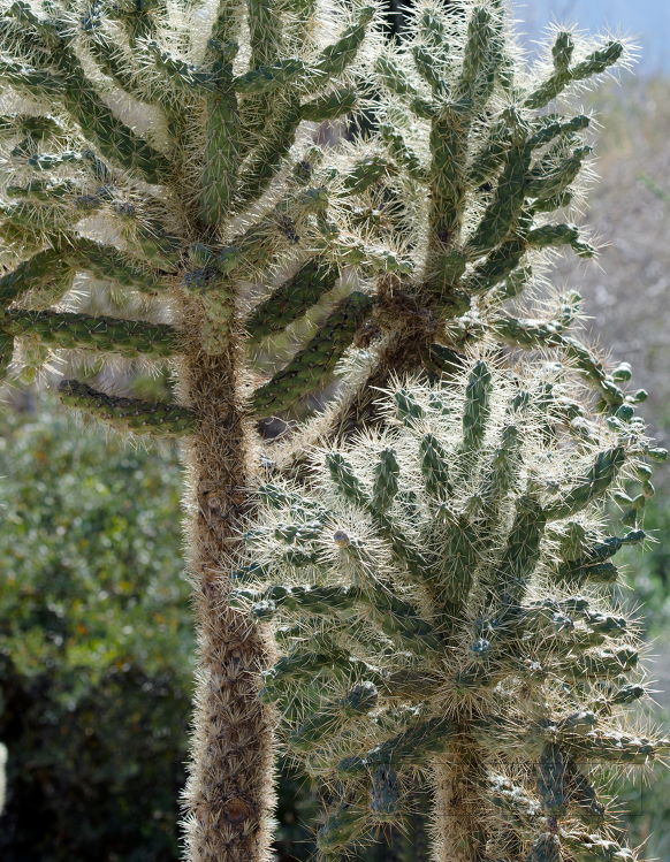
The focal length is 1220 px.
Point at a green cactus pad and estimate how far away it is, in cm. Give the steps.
Pixel: (94, 334)
Endpoints: (5, 320), (177, 343)
Apparent span = √((177 − 5)² + (343 − 320)²) = 174 px
True span ≈ 19.7 cm
Distance = focal length × true span ÷ apparent span = 1220 × 19.7 ÷ 174 = 138.1 cm
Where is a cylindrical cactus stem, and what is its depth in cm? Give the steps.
Pixel: (128, 411)
Endpoints: (59, 394), (193, 428)
Apparent span = √((193 − 59)² + (428 − 394)²) = 138 px
True span ≈ 16.0 cm
Distance = focal length × true span ÷ apparent span = 1220 × 16.0 ÷ 138 = 141.4 cm
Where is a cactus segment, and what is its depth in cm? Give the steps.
Pixel: (221, 142)
Endpoints: (214, 222), (230, 43)
Apparent span = √((230 − 214)² + (222 − 43)²) = 180 px
True span ≈ 19.2 cm
Distance = focal length × true span ÷ apparent span = 1220 × 19.2 ÷ 180 = 130.1 cm
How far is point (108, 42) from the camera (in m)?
1.343
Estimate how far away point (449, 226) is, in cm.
145.2
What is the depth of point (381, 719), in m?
1.242
